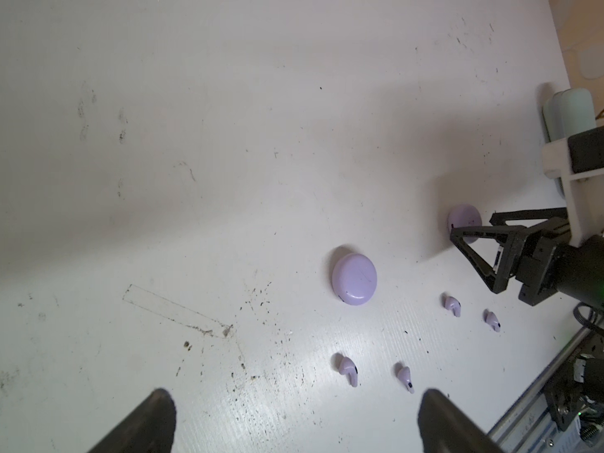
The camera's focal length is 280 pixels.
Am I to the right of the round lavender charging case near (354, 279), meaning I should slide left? No.
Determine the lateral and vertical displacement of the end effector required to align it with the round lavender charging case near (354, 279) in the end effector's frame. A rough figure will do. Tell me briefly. Move the gripper 6 centimetres right and 6 centimetres down.
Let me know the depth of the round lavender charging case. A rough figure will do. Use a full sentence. Looking through the camera, the round lavender charging case is about 27 centimetres away.
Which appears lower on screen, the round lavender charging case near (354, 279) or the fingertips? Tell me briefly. The fingertips are lower in the image.
